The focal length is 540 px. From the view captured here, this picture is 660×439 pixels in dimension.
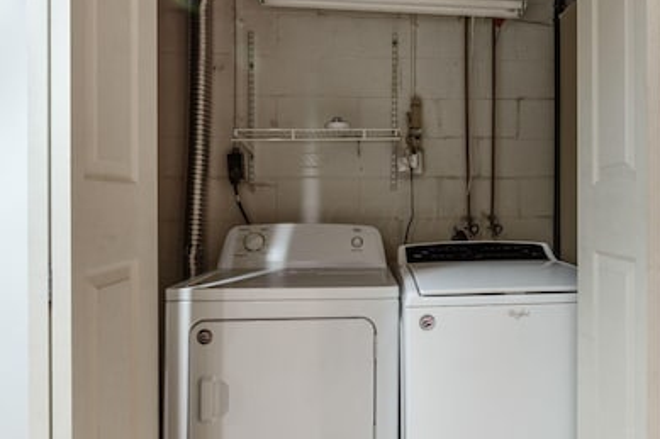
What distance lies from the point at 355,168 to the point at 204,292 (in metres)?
1.01

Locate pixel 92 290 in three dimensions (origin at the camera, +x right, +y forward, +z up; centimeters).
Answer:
(-47, 117, -14)

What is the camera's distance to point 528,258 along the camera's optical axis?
213cm

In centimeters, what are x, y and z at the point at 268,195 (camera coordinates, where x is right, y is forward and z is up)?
(-26, 249, 11)

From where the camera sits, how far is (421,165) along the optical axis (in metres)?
2.45

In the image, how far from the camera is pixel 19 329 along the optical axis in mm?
1336

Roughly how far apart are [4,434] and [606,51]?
1.70 metres

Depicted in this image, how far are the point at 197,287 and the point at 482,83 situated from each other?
1.57m

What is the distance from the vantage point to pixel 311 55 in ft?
8.11

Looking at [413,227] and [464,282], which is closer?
[464,282]

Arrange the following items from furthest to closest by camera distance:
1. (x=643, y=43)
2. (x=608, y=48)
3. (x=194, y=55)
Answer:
(x=194, y=55) > (x=608, y=48) > (x=643, y=43)

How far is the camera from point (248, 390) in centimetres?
171

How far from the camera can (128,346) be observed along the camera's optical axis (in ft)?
4.43

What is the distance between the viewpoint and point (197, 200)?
2.36 meters

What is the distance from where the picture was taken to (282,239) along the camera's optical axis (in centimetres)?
225

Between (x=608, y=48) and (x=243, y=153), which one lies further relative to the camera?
(x=243, y=153)

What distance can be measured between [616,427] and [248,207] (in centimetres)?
174

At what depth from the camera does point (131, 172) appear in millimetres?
1352

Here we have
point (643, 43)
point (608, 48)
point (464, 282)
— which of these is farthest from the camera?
point (464, 282)

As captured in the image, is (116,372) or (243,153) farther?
(243,153)

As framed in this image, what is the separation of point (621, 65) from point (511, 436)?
1.10 meters

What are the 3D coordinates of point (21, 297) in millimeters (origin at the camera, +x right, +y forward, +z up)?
(-682, 1326, -175)

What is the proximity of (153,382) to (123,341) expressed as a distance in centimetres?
24
